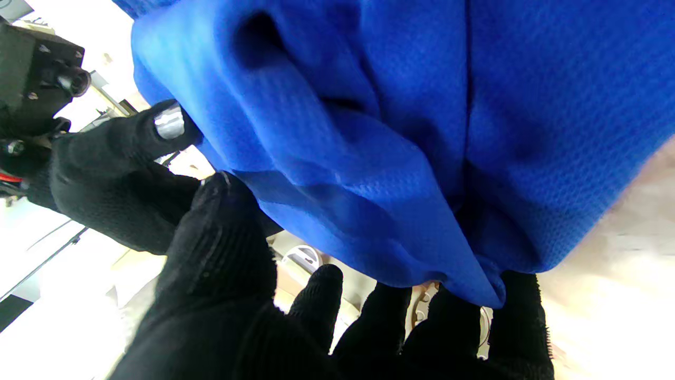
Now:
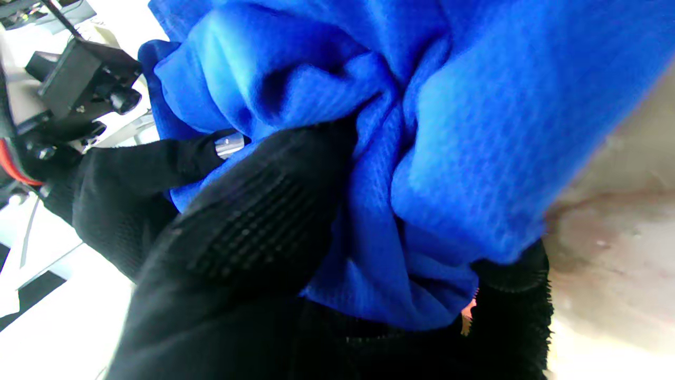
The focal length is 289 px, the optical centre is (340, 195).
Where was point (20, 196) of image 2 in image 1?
[5, 198]
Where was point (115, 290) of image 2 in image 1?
[93, 300]
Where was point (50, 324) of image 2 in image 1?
[27, 342]
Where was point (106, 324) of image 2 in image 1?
[88, 334]
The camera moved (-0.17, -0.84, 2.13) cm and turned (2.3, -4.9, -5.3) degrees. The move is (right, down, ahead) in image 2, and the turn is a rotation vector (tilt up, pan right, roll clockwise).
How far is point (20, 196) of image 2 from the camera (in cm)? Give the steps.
Same point in image 1: (5, 198)
Lens distortion: too large to triangulate
Estimated depth ≈ 16.1 cm
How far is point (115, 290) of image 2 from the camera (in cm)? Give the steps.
Same point in image 1: (93, 300)
Lens distortion: small
With the camera's turn undone = (93, 300) rotated by (-2.3, 4.9, 5.3) degrees = (122, 285)
Disparity in x = 122 − 115 = 7 px, too small to triangulate
Estimated depth ≈ 75.8 cm
